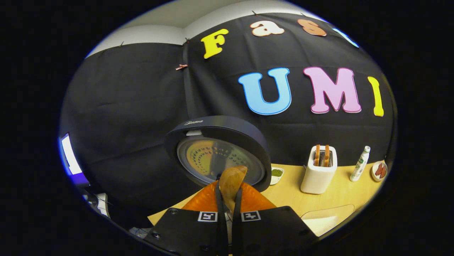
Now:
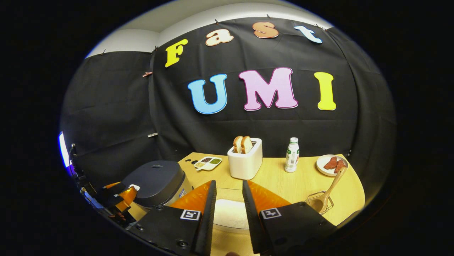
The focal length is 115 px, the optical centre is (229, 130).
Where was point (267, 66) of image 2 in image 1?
[329, 64]
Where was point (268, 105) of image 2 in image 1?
[336, 108]
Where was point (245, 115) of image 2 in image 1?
[311, 118]
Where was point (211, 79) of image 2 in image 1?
[270, 72]
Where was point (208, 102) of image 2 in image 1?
[266, 100]
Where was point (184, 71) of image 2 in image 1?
[231, 62]
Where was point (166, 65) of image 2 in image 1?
[205, 56]
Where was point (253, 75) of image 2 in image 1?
[319, 72]
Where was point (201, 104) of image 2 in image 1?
[257, 102]
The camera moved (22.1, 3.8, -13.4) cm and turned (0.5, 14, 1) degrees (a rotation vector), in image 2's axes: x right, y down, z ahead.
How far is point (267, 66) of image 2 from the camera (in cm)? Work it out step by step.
Match in image 1: (329, 64)
Lens distortion: too large to triangulate
Depth by eye ≈ 63.0 cm
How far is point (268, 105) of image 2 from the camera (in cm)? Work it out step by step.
Match in image 1: (336, 108)
Lens distortion: too large to triangulate
Depth by eye ≈ 70.6 cm
